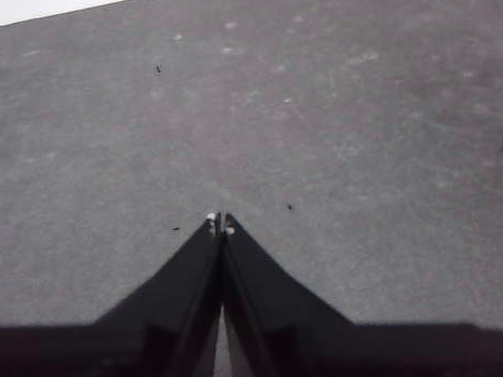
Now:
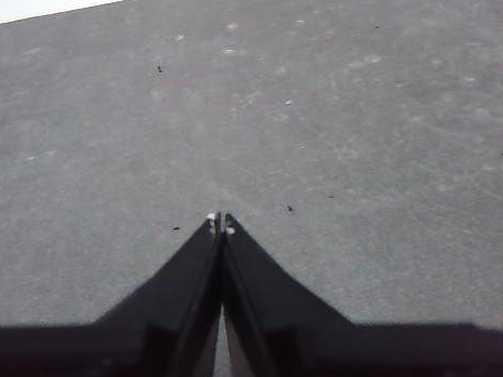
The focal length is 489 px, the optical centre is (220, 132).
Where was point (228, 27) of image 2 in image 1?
[226, 26]
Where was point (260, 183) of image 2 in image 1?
[260, 181]
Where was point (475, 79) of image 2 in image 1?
[474, 74]
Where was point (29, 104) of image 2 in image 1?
[28, 106]
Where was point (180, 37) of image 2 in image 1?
[178, 36]
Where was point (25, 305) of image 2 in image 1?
[26, 307]
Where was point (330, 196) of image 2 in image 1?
[330, 193]
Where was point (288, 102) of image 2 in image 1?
[287, 100]
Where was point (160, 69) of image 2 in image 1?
[158, 69]
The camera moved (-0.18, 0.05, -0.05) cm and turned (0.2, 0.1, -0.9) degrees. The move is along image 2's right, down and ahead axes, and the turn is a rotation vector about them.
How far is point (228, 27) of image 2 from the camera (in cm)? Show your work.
In image 1: (226, 26)
Lens distortion: small
With the camera's turn undone = (226, 26) rotated by (-0.2, -0.1, 0.9) degrees = (227, 28)
Disparity in x = 227 - 228 = -1 px, too small to triangulate
Depth ~ 59.4 cm
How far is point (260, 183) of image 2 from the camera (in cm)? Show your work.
In image 1: (260, 181)
Lens distortion: small
With the camera's turn undone = (260, 181) rotated by (-0.2, -0.1, 0.9) degrees = (258, 183)
Disparity in x = 258 - 260 = -2 px, too small to triangulate
Depth ~ 33.9 cm
